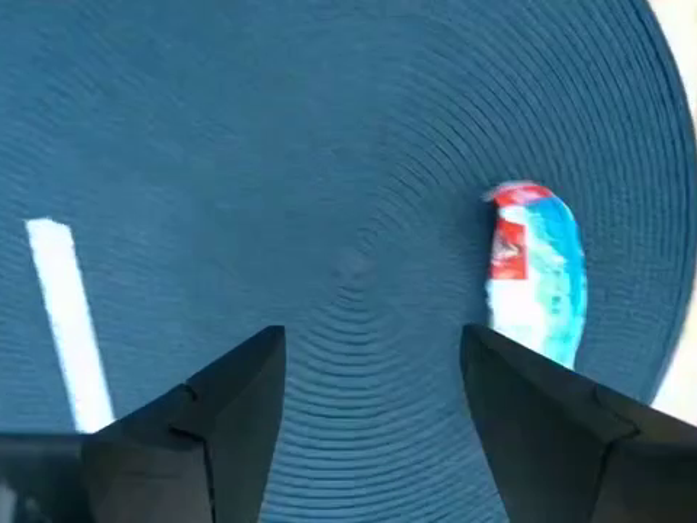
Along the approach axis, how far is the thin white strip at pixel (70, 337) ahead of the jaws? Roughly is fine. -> About 8 centimetres
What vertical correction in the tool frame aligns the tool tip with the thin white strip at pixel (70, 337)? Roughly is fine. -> Down by 4 centimetres
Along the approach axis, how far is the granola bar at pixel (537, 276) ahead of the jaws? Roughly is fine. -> About 10 centimetres
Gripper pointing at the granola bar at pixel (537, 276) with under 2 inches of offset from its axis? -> No
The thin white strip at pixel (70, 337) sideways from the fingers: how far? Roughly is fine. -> Left by 12 centimetres
